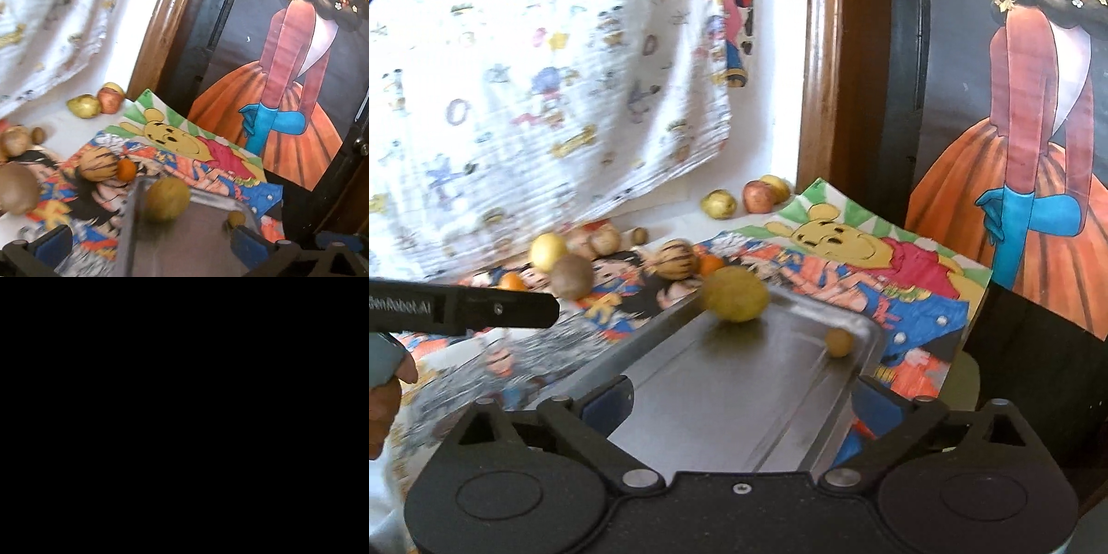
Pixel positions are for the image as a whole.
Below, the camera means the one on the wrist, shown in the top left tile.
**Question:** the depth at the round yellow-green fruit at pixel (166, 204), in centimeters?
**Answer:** Somewhere near 29.6 centimeters.

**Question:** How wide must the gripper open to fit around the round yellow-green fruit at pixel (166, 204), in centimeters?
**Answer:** Approximately 5.6 centimeters.

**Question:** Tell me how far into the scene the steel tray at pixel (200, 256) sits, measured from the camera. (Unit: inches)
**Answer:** Depth: 11.1 inches.

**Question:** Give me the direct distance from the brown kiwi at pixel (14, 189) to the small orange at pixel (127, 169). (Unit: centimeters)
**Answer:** Around 16.6 centimeters.

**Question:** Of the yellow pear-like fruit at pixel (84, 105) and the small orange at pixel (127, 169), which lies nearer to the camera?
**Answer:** The small orange is nearer.

